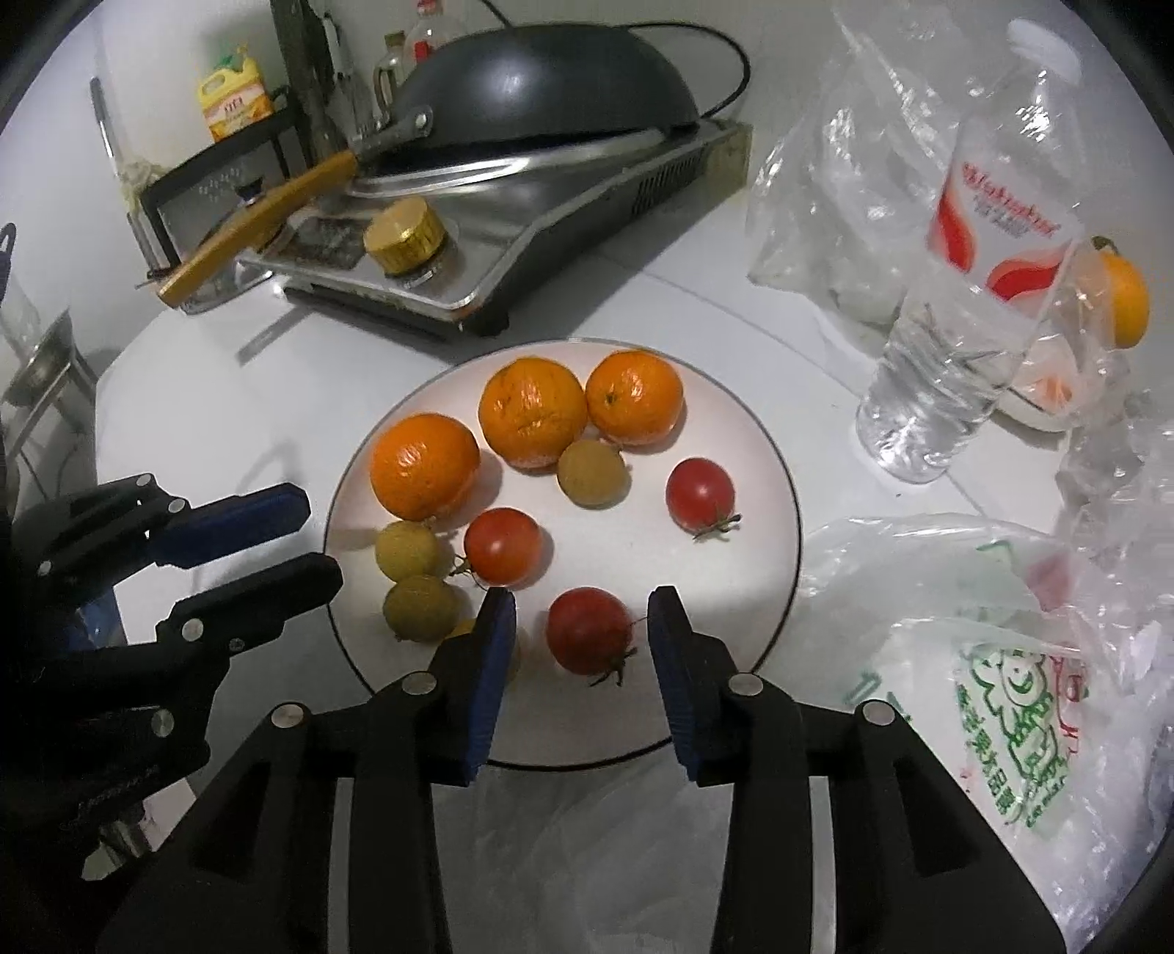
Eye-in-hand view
Which is nearest the camera out of the orange at (x=425, y=459) and the gas stove? Answer: The orange is in front.
What gripper opening do I need for the smooth red tomato at (x=698, y=492)? Round it. Answer: Something like 1 inch.
In the actual world, the white plate at (x=735, y=584) is how far from the gas stove at (x=519, y=213)? Round it. Answer: About 8 inches apart.
